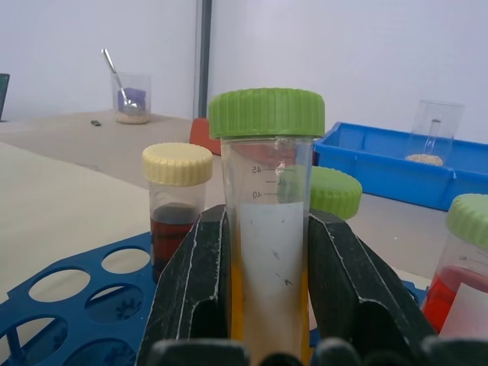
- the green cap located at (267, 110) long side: 1.2 inches
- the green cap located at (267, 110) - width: 0.4 inches
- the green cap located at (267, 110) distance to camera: 2.9 inches
